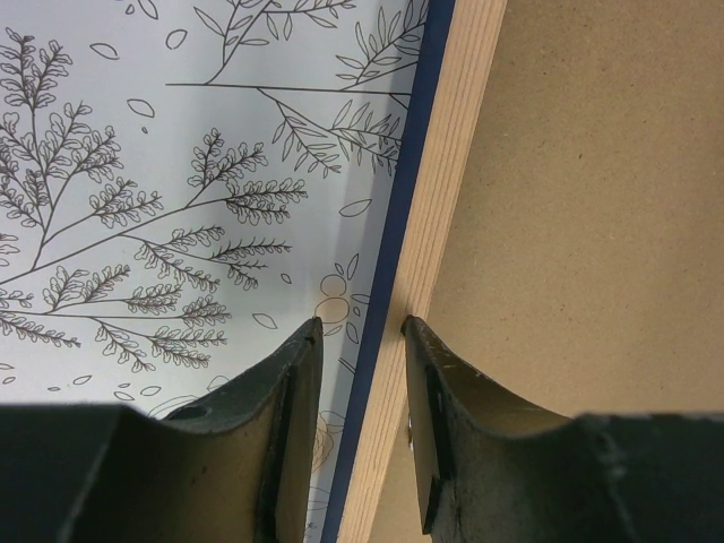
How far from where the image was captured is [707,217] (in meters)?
0.186

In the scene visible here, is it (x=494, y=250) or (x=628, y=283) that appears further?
(x=628, y=283)

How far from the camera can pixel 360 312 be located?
0.546 ft

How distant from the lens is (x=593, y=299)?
0.611 feet

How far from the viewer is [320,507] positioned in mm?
201

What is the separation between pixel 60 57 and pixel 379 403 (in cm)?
13.7

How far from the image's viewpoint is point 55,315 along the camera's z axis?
137mm

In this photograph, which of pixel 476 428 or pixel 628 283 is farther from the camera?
pixel 628 283

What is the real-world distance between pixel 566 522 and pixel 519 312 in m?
0.147

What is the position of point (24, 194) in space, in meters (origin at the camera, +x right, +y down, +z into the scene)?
(-0.096, -0.022, 0.122)

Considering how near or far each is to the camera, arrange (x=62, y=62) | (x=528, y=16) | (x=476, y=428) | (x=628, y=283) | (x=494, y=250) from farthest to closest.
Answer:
(x=628, y=283), (x=494, y=250), (x=528, y=16), (x=62, y=62), (x=476, y=428)

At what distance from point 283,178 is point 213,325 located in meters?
0.056

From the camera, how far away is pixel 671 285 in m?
0.195

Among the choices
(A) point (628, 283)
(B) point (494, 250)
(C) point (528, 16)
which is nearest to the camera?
(C) point (528, 16)

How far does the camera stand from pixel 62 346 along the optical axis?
0.141 meters

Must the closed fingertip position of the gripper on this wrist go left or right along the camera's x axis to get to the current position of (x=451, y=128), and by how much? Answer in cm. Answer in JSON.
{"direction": "right", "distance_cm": 2.6}

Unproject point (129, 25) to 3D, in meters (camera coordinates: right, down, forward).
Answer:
(-0.062, -0.064, 0.113)

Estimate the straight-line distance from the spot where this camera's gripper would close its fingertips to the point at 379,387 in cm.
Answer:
2.1

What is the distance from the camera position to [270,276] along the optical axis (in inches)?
5.95

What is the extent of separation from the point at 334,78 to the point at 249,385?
0.092 metres

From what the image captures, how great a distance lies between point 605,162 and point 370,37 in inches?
3.81

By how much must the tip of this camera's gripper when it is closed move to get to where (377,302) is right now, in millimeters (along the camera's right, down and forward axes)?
(5, -9, 6)

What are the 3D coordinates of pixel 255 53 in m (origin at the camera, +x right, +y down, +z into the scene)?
(-0.032, -0.062, 0.124)

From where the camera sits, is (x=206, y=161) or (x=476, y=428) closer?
(x=476, y=428)

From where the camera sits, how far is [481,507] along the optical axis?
0.197ft

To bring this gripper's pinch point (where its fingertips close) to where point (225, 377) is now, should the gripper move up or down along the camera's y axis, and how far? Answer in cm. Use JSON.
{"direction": "down", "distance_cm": 1.9}

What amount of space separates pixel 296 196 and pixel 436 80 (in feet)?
0.179
